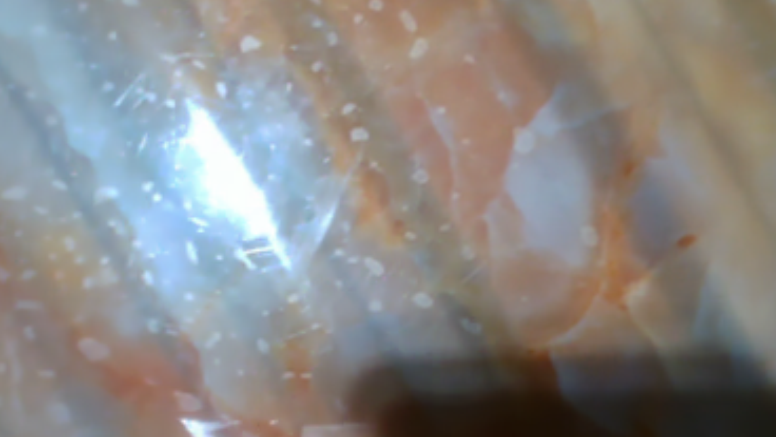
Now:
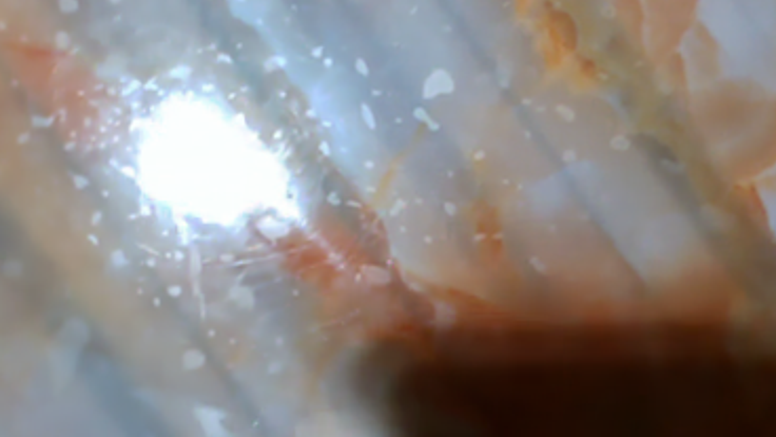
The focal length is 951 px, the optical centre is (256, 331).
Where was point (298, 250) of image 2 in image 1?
[116, 372]
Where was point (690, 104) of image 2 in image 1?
[492, 268]
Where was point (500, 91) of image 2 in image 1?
[317, 240]
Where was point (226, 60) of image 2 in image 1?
[61, 186]
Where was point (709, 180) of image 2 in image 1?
[506, 341]
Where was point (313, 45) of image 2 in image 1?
[144, 180]
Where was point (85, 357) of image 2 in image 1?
out of view
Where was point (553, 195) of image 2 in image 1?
[360, 342]
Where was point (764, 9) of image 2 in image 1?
[566, 186]
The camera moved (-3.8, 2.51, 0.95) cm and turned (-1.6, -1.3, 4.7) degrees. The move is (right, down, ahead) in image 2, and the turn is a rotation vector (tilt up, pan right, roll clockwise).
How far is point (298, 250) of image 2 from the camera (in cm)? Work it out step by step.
Match in image 1: (116, 372)
Lens distortion: small
Corrected for the turn = (116, 372) rotated by (1.6, 1.3, -4.7) degrees = (141, 356)
Shift in x = 141 − 298 = -157 px
Pixels from centre = 141 − 256 = -115 px
Depth = (focal length × move right − pixels from centre × move ahead) ÷ shift = (951 × (-3.8) − (-115) × 0.95) ÷ (-157) = (-3613.8 − (-109.25)) ÷ (-157) = -3504.55 ÷ (-157) = 22.3 cm
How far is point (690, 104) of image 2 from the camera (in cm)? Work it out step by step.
Match in image 1: (492, 268)
Lens distortion: small
Corrected for the turn = (492, 268) rotated by (1.6, 1.3, -4.7) degrees = (509, 221)
Shift in x = 509 − 690 = -181 px
Pixels from centre = 509 − 256 = 253 px
Depth = (focal length × move right − pixels from centre × move ahead) ÷ shift = (951 × (-3.8) − 253 × 0.95) ÷ (-181) = (-3613.8 − 240.35) ÷ (-181) = -3854.15 ÷ (-181) = 21.3 cm
